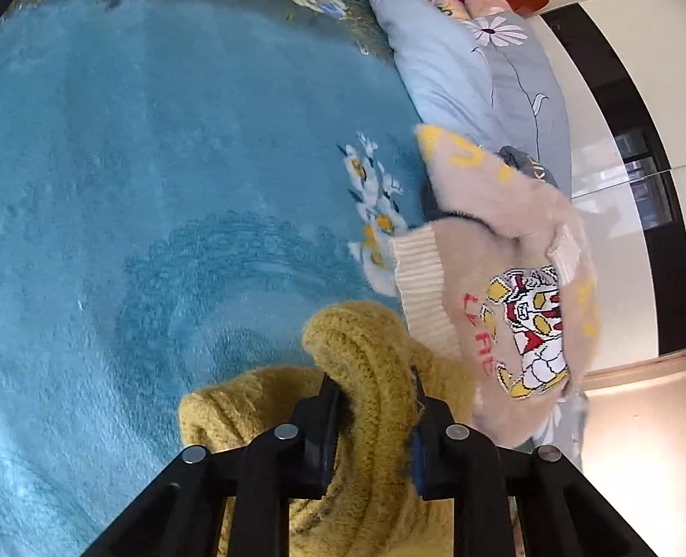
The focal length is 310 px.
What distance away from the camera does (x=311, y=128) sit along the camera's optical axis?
0.266 m

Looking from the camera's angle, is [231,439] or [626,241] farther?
[626,241]

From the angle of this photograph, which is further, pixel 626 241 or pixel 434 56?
pixel 626 241

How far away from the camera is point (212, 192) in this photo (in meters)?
0.184

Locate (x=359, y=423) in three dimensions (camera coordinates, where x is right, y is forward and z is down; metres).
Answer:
(0.005, 0.099, 0.051)

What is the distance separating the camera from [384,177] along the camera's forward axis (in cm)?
33.2

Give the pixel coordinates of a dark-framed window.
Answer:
(636, 165)

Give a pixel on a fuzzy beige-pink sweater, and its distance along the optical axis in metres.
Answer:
(502, 290), 0.349 metres

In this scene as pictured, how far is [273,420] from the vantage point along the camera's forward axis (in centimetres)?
11.9

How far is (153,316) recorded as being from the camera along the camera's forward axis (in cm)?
14.2

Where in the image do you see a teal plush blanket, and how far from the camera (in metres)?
[137,190], 0.147 metres

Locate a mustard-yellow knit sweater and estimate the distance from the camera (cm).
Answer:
(362, 369), 10.5 cm

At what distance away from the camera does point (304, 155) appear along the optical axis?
0.252 meters

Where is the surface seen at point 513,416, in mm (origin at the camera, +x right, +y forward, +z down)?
(215, 315, 175)

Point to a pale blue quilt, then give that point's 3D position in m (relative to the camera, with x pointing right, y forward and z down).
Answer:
[462, 66], at (0.202, 0.414, -0.382)

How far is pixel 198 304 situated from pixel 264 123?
0.523ft

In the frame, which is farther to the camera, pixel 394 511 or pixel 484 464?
pixel 394 511

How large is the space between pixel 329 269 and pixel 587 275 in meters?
0.347

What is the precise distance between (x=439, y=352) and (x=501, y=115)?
0.505m

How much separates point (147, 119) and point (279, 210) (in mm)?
123

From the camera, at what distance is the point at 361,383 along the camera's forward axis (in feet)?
0.339

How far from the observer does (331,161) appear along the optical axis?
0.276 m
